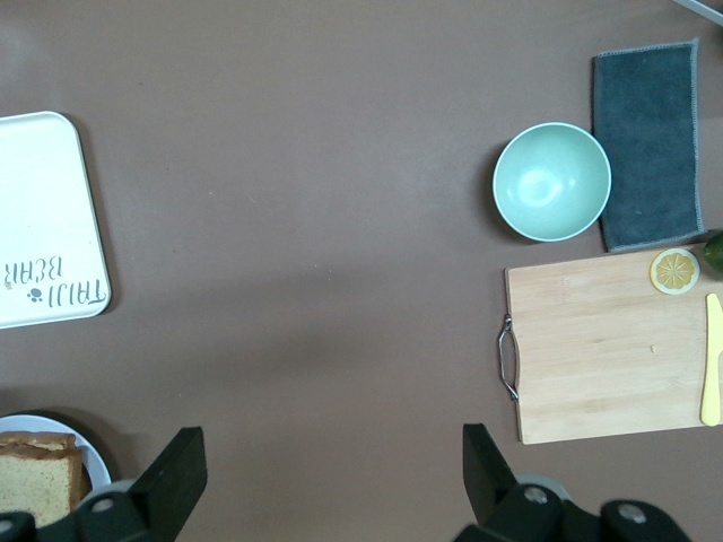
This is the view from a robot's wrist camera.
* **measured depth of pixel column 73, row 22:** 54.2 centimeters.
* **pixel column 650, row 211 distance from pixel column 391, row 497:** 50.6 centimeters.
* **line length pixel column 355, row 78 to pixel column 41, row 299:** 50.8 centimeters.
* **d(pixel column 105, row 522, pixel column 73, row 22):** 65.5 centimeters.
